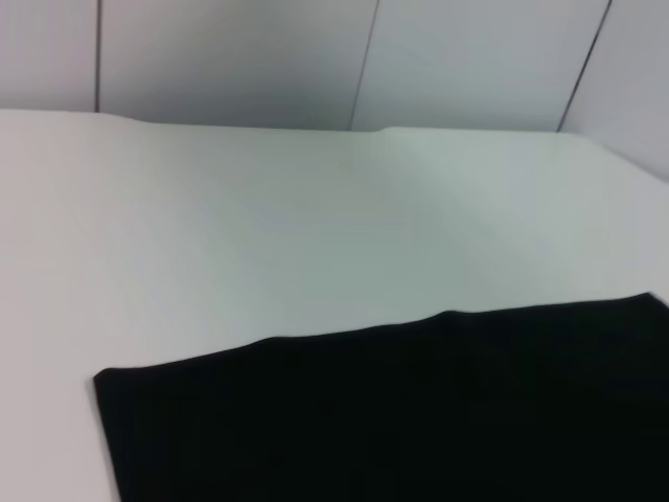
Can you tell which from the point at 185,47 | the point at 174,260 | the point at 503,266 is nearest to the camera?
the point at 174,260

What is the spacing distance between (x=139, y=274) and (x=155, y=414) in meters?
0.144

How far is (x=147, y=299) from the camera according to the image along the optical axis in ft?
1.506

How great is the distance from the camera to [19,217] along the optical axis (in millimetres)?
515

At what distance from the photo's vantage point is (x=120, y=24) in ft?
2.267

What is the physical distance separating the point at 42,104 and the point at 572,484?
634mm

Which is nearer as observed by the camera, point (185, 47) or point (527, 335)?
point (527, 335)

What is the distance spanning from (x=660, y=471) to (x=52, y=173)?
53.9 centimetres

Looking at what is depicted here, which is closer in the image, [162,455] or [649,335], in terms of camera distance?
[162,455]

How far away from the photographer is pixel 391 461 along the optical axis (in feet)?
1.233

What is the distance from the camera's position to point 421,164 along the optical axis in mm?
784

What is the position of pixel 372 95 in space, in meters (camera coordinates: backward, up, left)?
(-0.876, 0.218, -0.062)

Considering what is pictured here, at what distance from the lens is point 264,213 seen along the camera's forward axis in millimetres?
601

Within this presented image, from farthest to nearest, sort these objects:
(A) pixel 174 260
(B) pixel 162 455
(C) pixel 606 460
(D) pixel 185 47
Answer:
(D) pixel 185 47, (A) pixel 174 260, (C) pixel 606 460, (B) pixel 162 455

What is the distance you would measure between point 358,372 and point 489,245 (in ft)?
0.859

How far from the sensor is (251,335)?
44.7 centimetres

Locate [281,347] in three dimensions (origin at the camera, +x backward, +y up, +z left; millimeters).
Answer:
(-441, -65, 32)

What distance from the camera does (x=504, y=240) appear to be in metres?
0.653

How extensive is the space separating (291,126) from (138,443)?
0.576 m

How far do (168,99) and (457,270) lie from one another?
1.340 feet

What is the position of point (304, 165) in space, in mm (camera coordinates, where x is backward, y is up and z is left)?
(-712, 99, 26)

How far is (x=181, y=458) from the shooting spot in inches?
13.68

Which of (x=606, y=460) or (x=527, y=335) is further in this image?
(x=527, y=335)
